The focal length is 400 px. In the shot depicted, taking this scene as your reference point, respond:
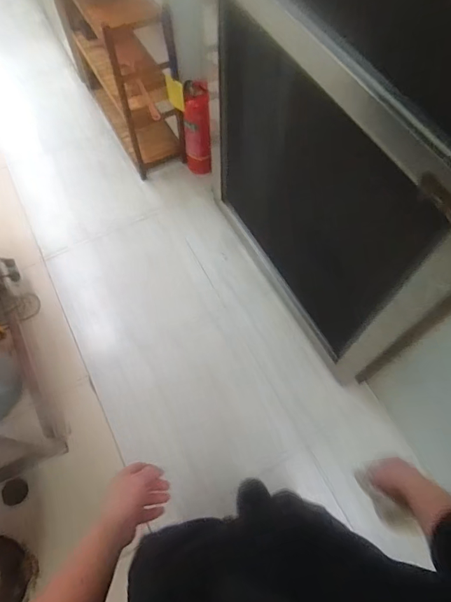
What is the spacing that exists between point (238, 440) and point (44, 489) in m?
0.694

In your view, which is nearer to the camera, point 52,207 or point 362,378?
point 362,378

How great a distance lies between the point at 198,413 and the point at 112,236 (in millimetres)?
845

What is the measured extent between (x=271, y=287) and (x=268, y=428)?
556mm

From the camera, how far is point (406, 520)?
0.697 metres

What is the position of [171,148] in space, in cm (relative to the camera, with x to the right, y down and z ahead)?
(-25.6, -72.3, 191.4)

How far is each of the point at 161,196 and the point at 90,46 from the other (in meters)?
0.686

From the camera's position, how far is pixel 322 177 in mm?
1245

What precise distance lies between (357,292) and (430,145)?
66.0 centimetres

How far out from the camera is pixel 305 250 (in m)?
1.496

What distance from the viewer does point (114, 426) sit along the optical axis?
1505 millimetres

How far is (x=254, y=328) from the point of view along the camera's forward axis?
5.356 feet

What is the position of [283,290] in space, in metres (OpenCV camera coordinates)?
(0.237, -0.043, 1.654)

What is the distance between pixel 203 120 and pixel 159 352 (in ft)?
3.167

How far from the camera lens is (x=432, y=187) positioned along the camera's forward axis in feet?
2.474

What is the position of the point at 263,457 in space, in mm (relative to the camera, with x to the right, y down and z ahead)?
(139, 570, 1475)

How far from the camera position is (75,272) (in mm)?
1768

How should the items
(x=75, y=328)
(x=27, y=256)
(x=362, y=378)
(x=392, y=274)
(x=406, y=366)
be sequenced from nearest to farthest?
1. (x=392, y=274)
2. (x=406, y=366)
3. (x=362, y=378)
4. (x=75, y=328)
5. (x=27, y=256)

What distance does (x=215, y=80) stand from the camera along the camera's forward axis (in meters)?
1.300

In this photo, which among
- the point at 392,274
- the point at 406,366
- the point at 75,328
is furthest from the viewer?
the point at 75,328

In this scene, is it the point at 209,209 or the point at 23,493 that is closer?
the point at 23,493

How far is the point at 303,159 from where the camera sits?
4.229ft

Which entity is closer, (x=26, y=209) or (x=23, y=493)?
(x=23, y=493)
